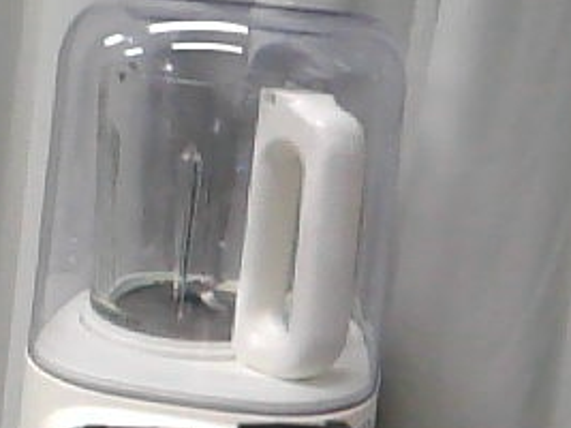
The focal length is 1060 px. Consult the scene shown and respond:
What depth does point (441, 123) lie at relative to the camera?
2.202 feet

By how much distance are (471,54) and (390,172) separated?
0.137m

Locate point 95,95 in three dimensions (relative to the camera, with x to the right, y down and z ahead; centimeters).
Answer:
(-10.4, -6.5, 57.8)

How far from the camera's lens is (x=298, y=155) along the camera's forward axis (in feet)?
1.767

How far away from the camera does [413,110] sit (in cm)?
67.9

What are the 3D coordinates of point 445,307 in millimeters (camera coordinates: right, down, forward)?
(103, 60, 691)

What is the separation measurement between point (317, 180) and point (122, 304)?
0.156m

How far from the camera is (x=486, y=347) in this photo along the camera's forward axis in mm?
696

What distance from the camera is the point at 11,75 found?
717mm

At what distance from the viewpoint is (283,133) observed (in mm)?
536

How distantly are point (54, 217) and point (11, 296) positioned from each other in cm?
15.7

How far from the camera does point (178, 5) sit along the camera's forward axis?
1.826ft

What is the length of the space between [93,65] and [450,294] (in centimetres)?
27.5

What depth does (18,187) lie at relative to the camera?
729mm

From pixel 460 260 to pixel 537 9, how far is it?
0.161 metres

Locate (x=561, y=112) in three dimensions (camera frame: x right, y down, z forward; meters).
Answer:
(0.172, -0.064, 0.681)

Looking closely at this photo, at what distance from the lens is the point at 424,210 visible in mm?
682

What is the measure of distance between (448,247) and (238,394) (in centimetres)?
21.2
